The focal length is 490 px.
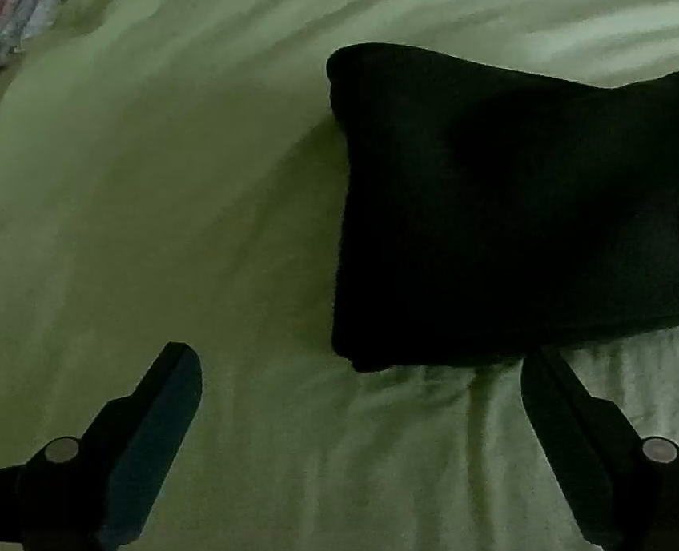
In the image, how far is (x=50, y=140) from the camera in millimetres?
271

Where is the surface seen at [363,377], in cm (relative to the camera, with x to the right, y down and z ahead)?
(1.0, 4.3, 20.5)

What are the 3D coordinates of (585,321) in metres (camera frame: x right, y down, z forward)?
(0.093, 0.020, 0.172)

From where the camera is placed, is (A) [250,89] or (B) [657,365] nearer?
(B) [657,365]

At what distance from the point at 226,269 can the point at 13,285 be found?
0.124m

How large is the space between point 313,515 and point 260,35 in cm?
29.6

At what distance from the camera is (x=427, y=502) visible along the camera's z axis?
0.581 feet

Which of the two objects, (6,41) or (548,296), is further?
(6,41)

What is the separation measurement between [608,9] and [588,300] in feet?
0.920

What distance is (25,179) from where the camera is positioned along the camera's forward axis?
0.258 metres

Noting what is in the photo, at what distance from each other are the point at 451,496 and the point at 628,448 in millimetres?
117

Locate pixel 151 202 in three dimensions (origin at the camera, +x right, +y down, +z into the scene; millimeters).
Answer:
(-101, -37, 249)

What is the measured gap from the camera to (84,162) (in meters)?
0.263

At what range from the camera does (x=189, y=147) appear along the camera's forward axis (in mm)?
266

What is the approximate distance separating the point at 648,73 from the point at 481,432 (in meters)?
0.278

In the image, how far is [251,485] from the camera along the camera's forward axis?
183mm

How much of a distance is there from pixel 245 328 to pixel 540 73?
0.233 m

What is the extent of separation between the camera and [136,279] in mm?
228

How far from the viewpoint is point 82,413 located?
19.6cm

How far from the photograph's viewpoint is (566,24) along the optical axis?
0.958 ft
